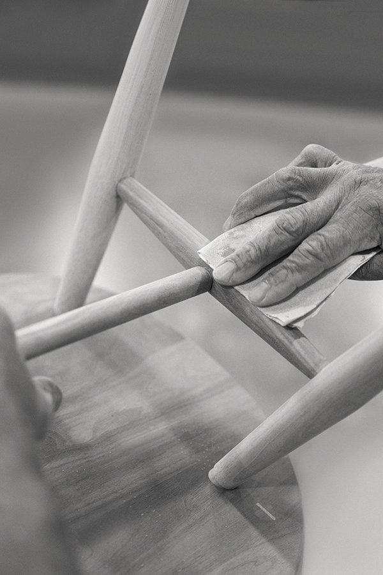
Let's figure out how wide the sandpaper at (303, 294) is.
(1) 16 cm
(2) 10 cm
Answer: (2) 10 cm
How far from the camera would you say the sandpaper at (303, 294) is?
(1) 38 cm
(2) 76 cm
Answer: (2) 76 cm
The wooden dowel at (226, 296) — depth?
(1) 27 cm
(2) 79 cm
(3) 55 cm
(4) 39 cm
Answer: (2) 79 cm
